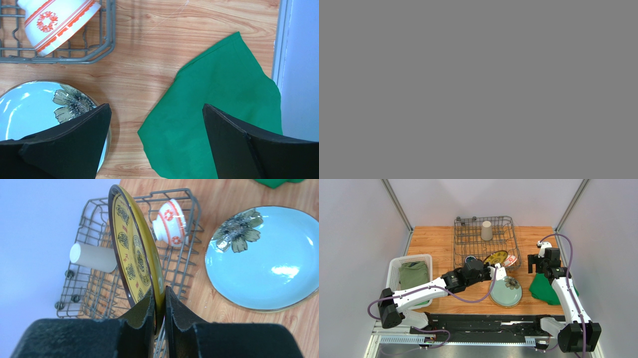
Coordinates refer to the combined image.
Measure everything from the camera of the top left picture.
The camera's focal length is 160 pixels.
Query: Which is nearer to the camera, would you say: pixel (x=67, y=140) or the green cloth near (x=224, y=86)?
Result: Pixel (x=67, y=140), it seems.
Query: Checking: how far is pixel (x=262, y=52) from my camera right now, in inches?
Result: I'd estimate 12.8 in.
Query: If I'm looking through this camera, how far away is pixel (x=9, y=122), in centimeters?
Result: Roughly 27.2 cm.
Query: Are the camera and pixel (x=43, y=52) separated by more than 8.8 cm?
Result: Yes.
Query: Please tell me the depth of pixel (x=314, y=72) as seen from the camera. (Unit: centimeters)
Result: Pixel (x=314, y=72) sits about 32.0 cm away.
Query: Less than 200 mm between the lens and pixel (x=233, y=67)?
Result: No.
